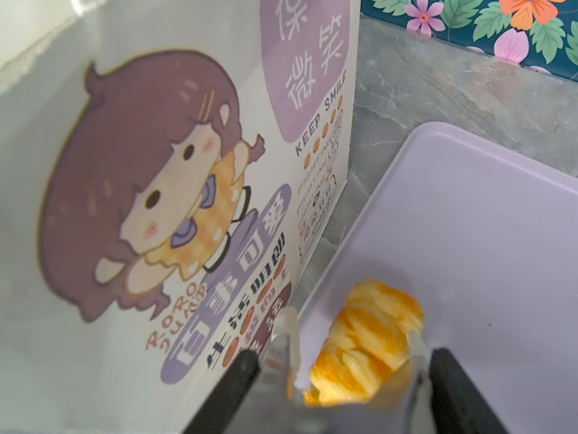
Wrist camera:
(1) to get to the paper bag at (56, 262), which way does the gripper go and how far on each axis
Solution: Left 6.3 centimeters, up 3.4 centimeters, back 0.0 centimeters.
